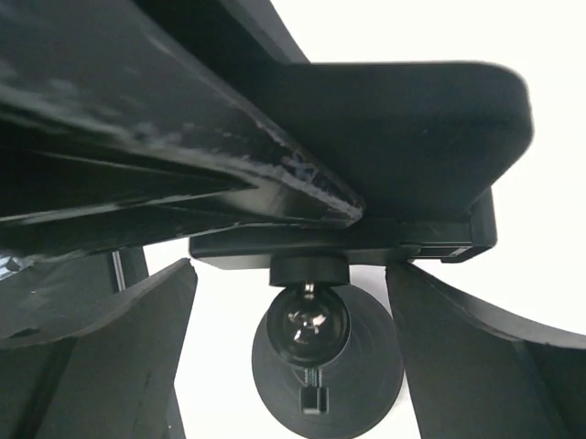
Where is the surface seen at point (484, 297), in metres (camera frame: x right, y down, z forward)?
(0.143, 0.055, 0.266)

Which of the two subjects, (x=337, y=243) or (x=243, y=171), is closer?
(x=243, y=171)

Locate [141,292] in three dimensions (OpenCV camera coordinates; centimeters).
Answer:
(-4.5, 2.0, 10.4)

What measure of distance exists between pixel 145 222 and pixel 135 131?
0.047 meters

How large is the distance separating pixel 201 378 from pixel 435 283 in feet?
0.796

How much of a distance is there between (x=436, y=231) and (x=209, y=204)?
0.220 ft

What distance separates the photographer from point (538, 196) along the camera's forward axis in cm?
27.9

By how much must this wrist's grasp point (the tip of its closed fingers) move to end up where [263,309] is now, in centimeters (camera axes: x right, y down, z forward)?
(-2.4, 5.4, 15.0)

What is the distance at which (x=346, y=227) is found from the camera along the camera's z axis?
0.104 metres

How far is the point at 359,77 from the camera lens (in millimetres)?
63

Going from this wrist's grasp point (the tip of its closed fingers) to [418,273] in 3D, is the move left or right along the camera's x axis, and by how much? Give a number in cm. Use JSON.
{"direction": "right", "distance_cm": 4.3}

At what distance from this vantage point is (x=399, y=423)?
0.253m

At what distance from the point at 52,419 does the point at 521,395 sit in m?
0.085

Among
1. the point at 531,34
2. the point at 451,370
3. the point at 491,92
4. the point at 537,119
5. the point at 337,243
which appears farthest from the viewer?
the point at 531,34

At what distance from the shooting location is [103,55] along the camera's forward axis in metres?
0.038

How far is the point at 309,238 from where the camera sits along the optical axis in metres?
0.110

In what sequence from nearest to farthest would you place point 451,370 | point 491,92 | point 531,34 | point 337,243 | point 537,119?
point 491,92 < point 451,370 < point 337,243 < point 537,119 < point 531,34

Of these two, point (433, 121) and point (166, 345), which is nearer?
point (433, 121)

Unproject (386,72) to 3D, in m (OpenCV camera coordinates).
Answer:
(0.016, -0.027, 0.063)

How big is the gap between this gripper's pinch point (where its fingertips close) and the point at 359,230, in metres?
0.048

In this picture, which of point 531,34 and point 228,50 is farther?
point 531,34

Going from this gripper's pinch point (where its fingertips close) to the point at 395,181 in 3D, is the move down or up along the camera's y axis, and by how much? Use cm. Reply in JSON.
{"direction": "up", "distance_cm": 2.8}

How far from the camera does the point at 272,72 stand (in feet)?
0.213

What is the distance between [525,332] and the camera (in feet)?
0.239

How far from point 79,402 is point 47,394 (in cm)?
1.0

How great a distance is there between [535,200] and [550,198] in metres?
0.011

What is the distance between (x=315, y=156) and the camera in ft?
0.243
